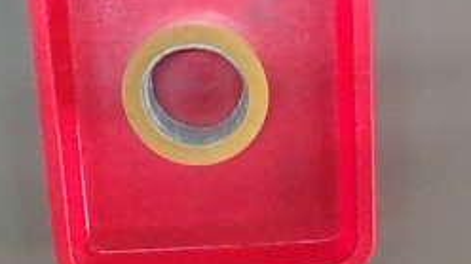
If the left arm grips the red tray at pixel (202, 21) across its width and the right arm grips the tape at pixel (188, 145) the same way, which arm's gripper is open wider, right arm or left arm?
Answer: left arm
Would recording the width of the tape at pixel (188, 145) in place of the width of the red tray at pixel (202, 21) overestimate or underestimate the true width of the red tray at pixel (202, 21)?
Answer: underestimate
